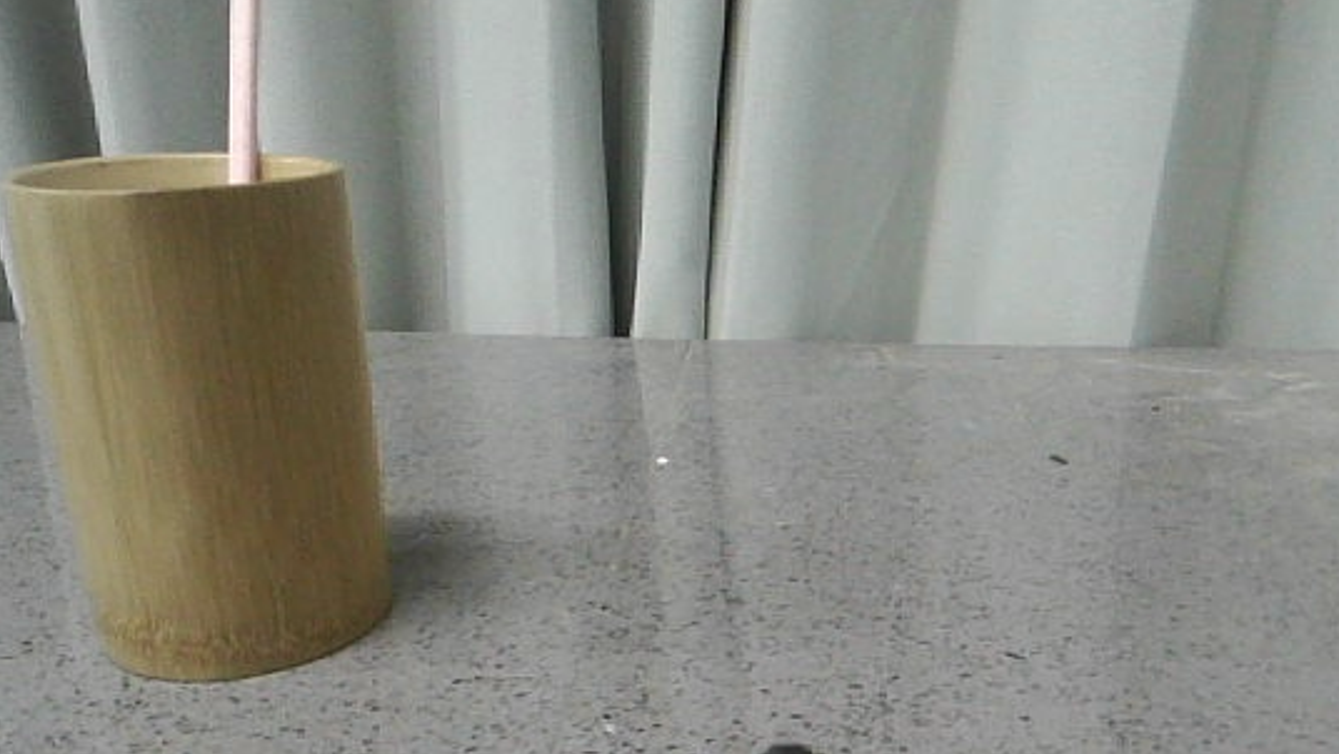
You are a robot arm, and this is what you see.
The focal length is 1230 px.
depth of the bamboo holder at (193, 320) 292 millimetres.
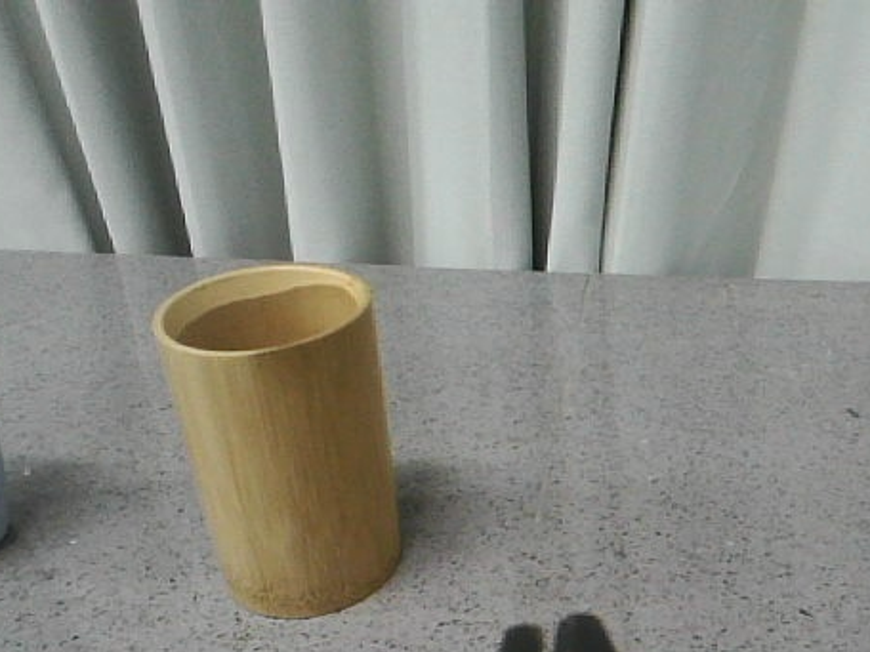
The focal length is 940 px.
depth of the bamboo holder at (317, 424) 353 millimetres.
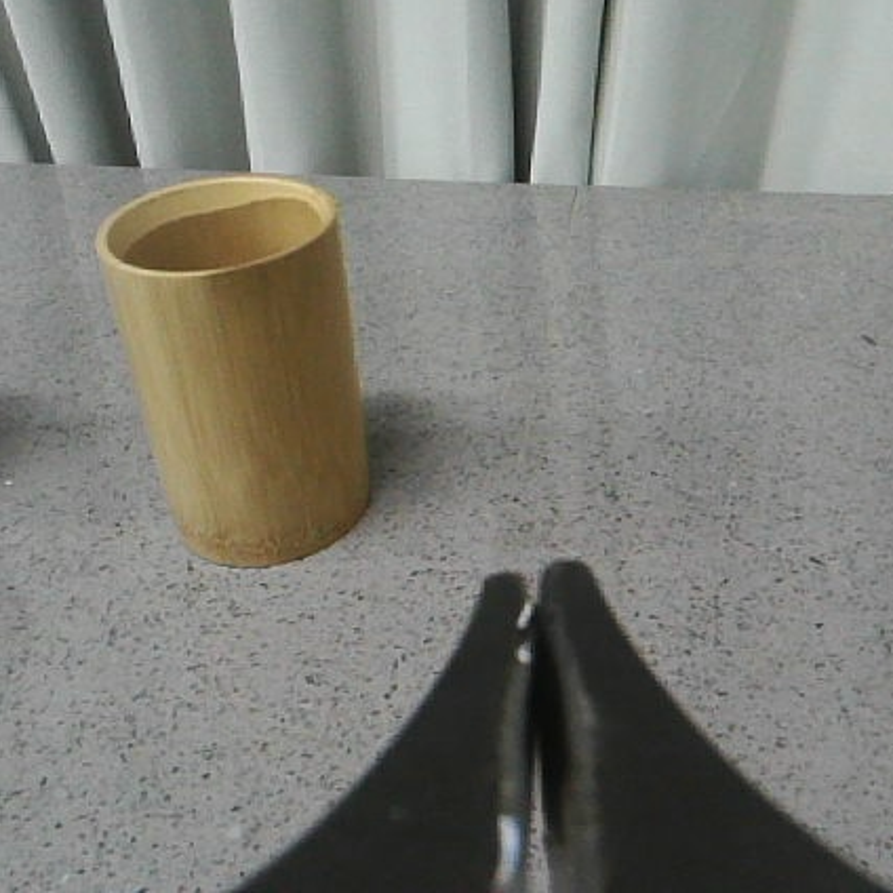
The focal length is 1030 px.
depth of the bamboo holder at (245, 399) 355 millimetres.
